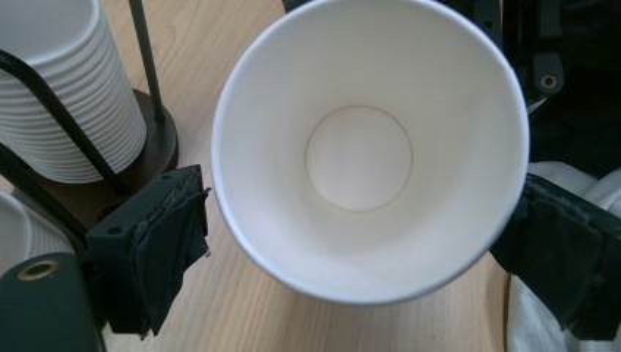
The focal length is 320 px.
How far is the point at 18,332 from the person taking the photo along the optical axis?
4.7 cm

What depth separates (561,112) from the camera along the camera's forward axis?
305 millimetres

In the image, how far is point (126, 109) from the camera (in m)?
0.198

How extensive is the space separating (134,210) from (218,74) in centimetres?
25.1

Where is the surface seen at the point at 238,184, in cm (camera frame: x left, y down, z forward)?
(2.0, 0.2, 8.8)

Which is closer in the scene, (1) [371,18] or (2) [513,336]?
(1) [371,18]

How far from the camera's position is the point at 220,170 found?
3.24 inches

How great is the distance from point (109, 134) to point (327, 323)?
0.180 m

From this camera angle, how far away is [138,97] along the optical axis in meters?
0.251

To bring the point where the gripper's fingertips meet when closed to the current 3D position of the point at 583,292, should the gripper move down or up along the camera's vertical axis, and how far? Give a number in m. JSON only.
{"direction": "down", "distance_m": 0.017}

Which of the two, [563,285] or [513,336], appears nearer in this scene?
[563,285]

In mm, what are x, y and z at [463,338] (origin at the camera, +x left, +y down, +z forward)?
(-108, 114, 219)

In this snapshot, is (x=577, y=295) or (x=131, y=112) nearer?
(x=577, y=295)

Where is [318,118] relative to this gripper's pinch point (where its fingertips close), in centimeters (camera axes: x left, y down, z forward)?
(0.7, -2.8, 0.5)

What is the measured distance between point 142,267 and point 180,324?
15.0 centimetres

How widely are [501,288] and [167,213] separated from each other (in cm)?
26.3

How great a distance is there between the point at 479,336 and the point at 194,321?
19.4 cm

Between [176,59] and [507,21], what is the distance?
0.268 metres

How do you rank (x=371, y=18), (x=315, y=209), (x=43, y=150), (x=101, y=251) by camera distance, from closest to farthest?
(x=101, y=251) → (x=371, y=18) → (x=315, y=209) → (x=43, y=150)

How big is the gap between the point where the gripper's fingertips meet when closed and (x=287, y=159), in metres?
0.022

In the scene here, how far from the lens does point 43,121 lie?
0.512ft

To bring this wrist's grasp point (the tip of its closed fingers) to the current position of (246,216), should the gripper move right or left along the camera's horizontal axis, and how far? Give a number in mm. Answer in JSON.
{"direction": "left", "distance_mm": 28}

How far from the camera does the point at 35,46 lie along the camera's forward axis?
13.3cm

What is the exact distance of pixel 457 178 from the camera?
0.092 metres

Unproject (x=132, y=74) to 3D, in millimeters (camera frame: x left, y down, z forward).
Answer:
(154, -88, 275)

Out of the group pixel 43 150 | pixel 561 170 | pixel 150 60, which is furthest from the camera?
pixel 561 170

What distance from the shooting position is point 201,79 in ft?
0.943
